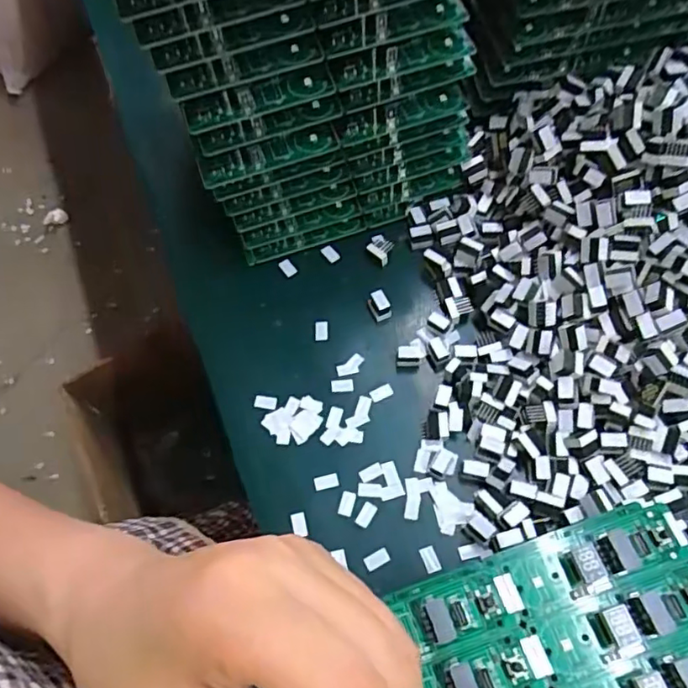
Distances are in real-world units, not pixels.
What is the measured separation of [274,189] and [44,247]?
109.7 centimetres

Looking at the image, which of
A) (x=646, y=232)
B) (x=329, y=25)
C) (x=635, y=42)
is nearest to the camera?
(x=329, y=25)

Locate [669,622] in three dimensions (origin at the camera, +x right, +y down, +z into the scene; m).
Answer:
(0.113, 0.097, 0.202)

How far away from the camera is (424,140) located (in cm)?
31.6

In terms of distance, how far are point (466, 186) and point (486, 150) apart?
0.87 inches

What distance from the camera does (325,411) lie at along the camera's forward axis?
0.301 m

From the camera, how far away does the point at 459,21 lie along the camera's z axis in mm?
277

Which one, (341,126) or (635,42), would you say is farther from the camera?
(635,42)

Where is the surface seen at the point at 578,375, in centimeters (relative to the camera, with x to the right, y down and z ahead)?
(10.9, 1.5, 27.4)

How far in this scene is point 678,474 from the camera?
0.269m

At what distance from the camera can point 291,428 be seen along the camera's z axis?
0.981 ft

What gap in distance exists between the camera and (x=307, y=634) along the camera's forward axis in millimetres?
137

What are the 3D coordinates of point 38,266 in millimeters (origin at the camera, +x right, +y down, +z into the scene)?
(-620, -156, 1206)

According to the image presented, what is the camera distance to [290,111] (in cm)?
27.7

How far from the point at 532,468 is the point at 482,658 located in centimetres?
9.8

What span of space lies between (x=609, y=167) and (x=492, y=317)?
92mm

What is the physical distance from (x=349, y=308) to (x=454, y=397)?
77mm

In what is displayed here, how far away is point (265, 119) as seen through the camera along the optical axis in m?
0.276

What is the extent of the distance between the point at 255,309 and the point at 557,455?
0.575ft

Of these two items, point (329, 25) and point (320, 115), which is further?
point (320, 115)

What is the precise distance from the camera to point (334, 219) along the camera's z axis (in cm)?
34.0

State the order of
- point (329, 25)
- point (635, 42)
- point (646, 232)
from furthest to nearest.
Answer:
1. point (635, 42)
2. point (646, 232)
3. point (329, 25)
